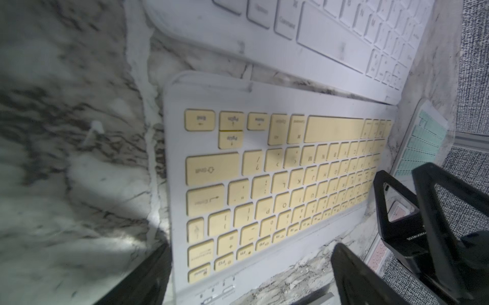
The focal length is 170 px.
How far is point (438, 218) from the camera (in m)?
0.110
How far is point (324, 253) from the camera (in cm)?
8.7
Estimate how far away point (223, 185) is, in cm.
9.9
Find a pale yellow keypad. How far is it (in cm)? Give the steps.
Pixel: (199, 119)
Opposite edges: (184, 120), (215, 120)
Apparent size = 215 - 184 = 31 px
True size ≈ 1.4 cm
Depth = focal length × true size / apparent size = 170 × 1.4 / 31 = 7.7 cm
